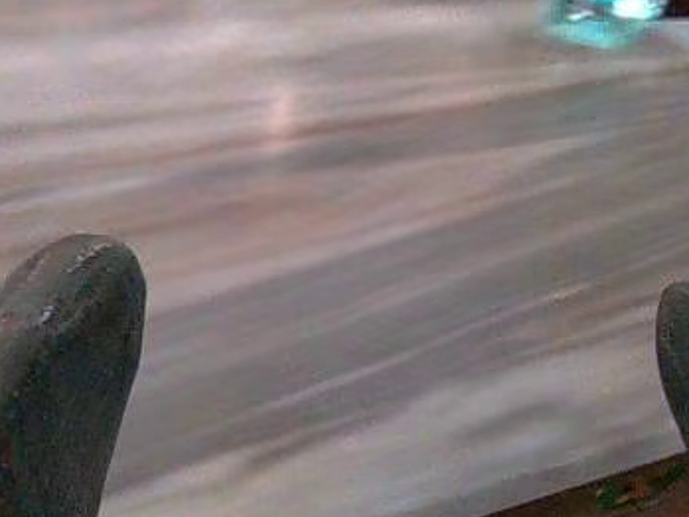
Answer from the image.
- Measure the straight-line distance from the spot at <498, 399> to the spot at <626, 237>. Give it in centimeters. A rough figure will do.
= 11
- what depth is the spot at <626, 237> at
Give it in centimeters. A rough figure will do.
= 31
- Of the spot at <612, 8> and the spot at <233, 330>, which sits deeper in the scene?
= spot at <612, 8>
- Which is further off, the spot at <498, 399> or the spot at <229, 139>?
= spot at <229, 139>
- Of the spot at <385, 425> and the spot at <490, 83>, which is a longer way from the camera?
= spot at <490, 83>
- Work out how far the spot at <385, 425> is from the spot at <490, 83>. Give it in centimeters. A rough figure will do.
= 25
